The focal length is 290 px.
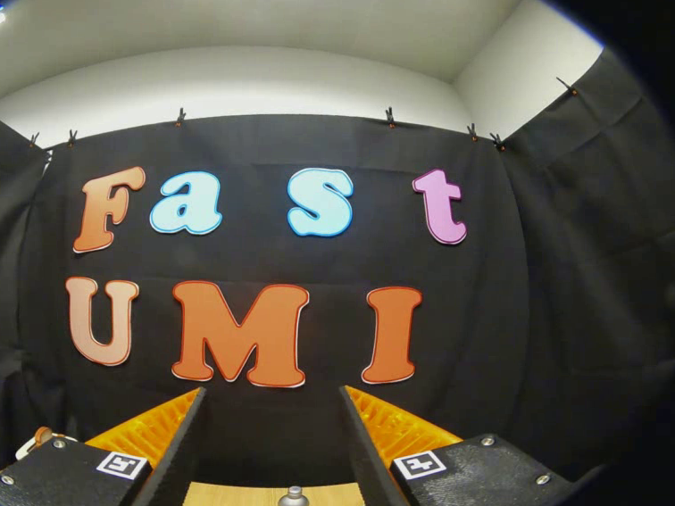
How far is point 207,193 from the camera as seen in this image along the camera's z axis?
2.500 ft

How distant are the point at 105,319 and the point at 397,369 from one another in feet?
2.788

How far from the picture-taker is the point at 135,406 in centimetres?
58.3

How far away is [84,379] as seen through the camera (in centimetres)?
56.8

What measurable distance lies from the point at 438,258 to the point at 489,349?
1.200 feet

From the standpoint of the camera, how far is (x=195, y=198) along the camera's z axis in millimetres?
752

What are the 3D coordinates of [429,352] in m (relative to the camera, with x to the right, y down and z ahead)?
(0.269, 0.309, 0.747)

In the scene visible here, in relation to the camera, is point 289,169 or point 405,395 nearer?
point 405,395

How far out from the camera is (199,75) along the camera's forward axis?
1.048m

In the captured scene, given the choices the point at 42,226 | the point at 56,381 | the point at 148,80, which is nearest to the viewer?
the point at 56,381

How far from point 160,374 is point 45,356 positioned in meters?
0.481

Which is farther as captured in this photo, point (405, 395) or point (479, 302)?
point (479, 302)

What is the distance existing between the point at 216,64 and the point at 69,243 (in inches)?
46.92

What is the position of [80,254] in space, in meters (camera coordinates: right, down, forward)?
(-0.791, -0.009, 0.656)

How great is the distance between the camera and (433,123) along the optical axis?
1.236 m

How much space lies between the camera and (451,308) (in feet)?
2.578

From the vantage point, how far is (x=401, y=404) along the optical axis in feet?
2.311
